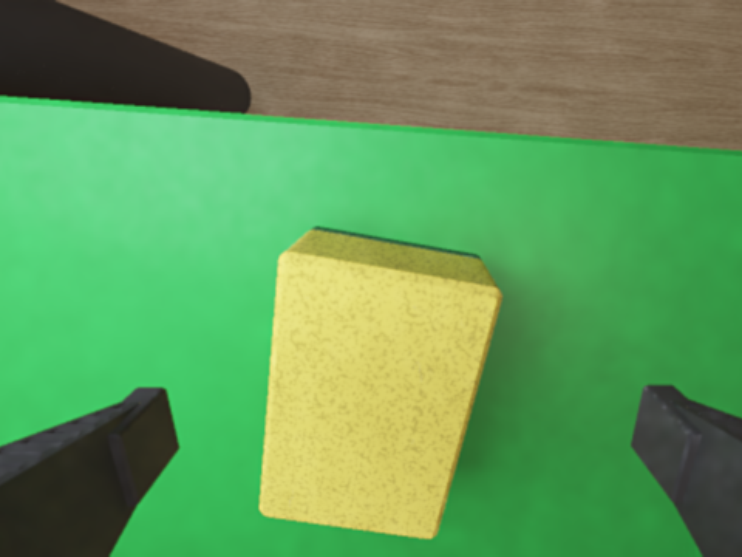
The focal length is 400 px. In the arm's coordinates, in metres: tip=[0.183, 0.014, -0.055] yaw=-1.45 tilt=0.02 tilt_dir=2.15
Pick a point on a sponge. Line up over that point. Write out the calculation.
Sponge: at (373, 379)
Going straight down, the gripper lands at: (407, 346)
Error right in the picture ≈ -0.011 m
Error up in the picture ≈ -0.012 m
Picture right, in the arm's axes = (cos(yaw), sin(yaw)) = (cos(-1.45), sin(-1.45)) = (0.121, -0.993)
Picture up, in the arm's axes = (-sin(yaw), cos(yaw)) = (0.993, 0.121)
Move = error right × picture right + error up × picture up = -0.011 × (0.121, -0.993) + (-0.012) × (0.993, 0.121) = (-0.013, 0.009) m
New position = tip + move = (0.183, 0.014) + (-0.013, 0.009) = (0.170, 0.023) m
Length of the move = √((-0.013)² + 0.009²) = 0.016 m
Already lined up (within 0.02 m)? 0.016 < 0.02, so yes
